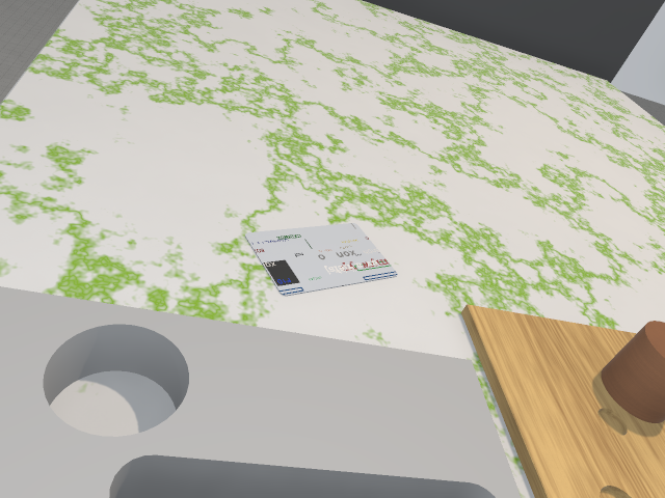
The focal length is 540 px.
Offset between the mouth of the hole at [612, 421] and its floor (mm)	4
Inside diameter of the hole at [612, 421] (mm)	17
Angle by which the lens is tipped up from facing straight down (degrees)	55
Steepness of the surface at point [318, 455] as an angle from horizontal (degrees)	0
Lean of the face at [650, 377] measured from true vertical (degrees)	0
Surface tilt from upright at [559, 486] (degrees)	90
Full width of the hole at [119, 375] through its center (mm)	49
